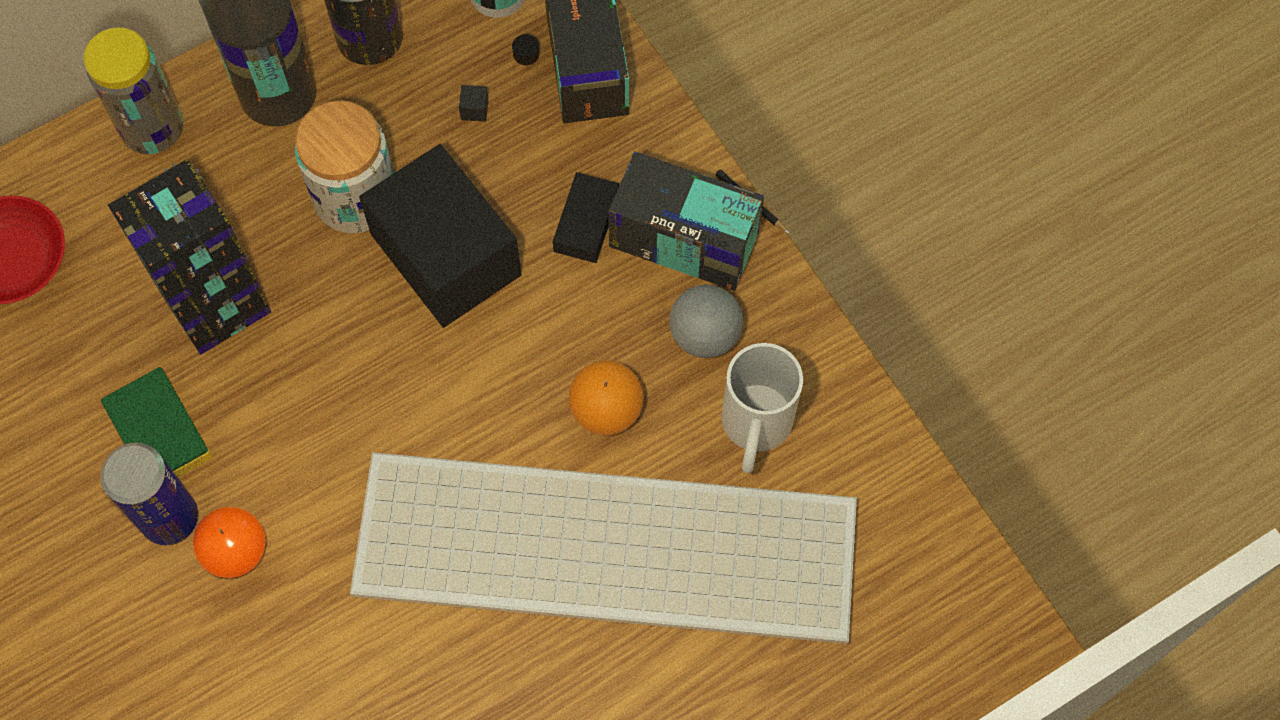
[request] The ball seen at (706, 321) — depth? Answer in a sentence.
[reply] From the look of it, the ball seen at (706, 321) is 1.63m from the camera.
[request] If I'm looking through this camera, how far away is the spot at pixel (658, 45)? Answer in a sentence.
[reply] Along the camera's viewing axis, the spot at pixel (658, 45) is 2.53m out.
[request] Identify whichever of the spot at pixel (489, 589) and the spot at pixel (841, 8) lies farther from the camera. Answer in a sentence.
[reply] In terms of distance to the camera, between the spot at pixel (489, 589) and the spot at pixel (841, 8) the larger belongs to the spot at pixel (841, 8).
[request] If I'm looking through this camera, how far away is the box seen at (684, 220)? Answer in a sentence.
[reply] The depth of the box seen at (684, 220) is 1.65m.
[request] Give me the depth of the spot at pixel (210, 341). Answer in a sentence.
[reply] The depth of the spot at pixel (210, 341) is 1.68m.
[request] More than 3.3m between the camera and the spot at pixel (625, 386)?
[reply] no
